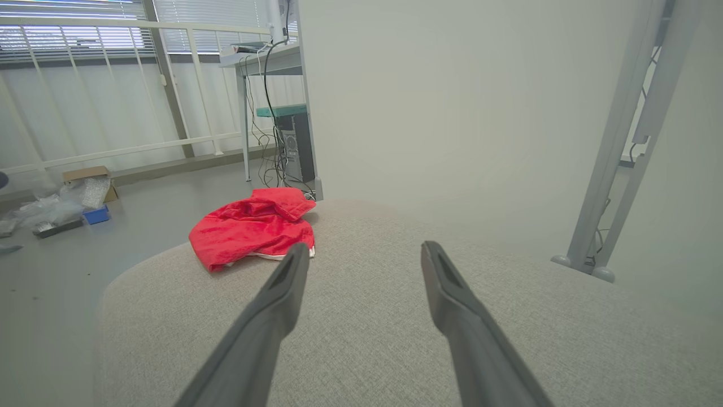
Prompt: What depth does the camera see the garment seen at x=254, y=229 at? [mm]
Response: 422

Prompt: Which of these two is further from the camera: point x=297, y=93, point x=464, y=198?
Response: point x=297, y=93

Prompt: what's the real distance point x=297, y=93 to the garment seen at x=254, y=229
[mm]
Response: 2456

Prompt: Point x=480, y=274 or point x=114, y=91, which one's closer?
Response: point x=480, y=274

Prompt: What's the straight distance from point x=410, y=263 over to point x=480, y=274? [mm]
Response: 84

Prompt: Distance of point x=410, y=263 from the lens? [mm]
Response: 359

